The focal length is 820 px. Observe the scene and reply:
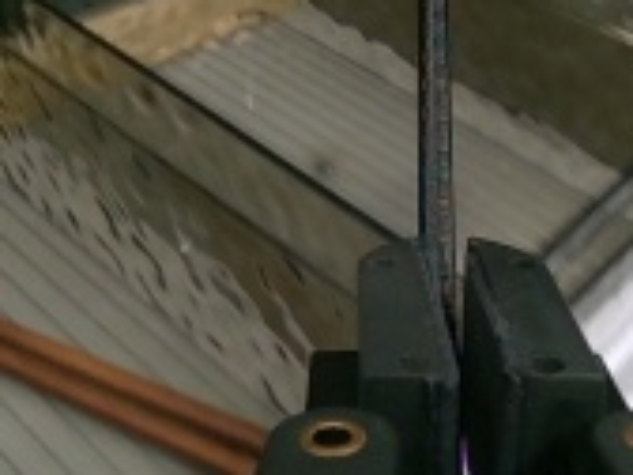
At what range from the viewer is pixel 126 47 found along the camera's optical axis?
15.91 inches

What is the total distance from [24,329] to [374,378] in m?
0.222

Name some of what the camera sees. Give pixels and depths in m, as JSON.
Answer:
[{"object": "thin black chopstick", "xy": [435, 32], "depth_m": 0.123}]

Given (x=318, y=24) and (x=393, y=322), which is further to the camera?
(x=318, y=24)

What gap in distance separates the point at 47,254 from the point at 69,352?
0.057 meters

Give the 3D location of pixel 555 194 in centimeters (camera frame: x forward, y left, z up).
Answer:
(35.2, -10.5, 1.9)

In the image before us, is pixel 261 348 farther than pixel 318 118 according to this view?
No

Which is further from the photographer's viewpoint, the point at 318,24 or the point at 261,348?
the point at 318,24

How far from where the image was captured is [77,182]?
29.2 centimetres

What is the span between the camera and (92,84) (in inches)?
11.66

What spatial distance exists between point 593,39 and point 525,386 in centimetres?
28.1

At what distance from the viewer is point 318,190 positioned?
0.762ft

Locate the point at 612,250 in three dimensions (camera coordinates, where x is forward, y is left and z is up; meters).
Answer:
(0.281, -0.105, -0.005)

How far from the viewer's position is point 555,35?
1.096 feet

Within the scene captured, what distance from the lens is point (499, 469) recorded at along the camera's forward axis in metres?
0.079

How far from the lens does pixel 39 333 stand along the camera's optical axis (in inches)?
10.83

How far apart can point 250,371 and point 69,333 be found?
68mm

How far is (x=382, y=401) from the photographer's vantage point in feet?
0.257
